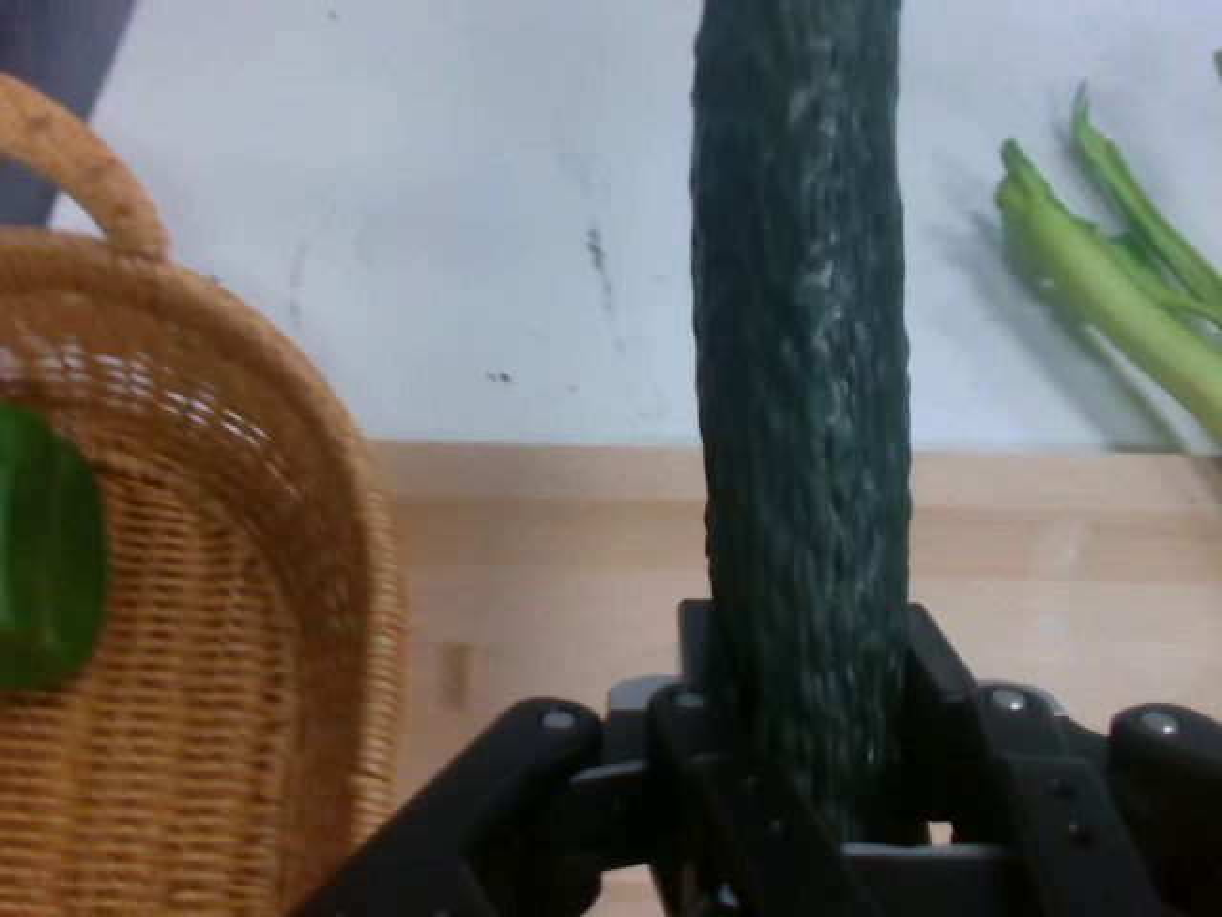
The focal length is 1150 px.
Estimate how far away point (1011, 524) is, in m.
0.385
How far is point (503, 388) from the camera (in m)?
0.414
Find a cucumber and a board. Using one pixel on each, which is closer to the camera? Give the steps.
Cucumber: pixel (802, 438), depth: about 14.5 cm
Board: pixel (533, 593), depth: about 38.1 cm
Compare the depths: 14.5 < 38.1
Closer to the camera: cucumber
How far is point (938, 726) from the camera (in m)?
0.144
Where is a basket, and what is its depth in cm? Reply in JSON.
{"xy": [212, 633], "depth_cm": 35.9}
